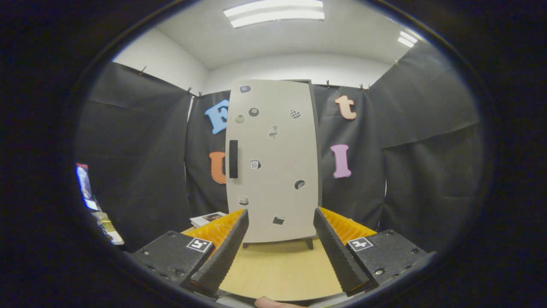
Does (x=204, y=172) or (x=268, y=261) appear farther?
(x=204, y=172)

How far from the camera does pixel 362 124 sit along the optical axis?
3.444 ft

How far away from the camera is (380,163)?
0.990m

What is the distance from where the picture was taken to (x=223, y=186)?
107.8cm

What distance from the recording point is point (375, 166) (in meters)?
1.002

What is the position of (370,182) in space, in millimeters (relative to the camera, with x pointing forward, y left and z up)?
(1008, -802, -223)

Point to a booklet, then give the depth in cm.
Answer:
[207,219], 72.3 cm

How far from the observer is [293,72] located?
146.5cm

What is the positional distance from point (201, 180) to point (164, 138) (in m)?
0.540

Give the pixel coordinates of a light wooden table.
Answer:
(277,267)

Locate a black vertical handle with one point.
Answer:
(233,159)

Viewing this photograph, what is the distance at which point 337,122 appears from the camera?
3.578 ft

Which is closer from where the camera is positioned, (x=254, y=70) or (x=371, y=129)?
(x=371, y=129)

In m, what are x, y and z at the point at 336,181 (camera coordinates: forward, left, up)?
(1.072, -0.490, -0.208)

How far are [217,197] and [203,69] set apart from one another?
2.251 m

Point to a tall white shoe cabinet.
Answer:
[273,162]

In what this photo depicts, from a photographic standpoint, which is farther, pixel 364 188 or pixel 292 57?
pixel 292 57

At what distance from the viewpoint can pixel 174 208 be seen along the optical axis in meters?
0.874

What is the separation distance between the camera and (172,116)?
36.63 inches

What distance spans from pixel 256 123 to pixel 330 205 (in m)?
0.979

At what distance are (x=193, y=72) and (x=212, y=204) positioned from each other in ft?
6.804
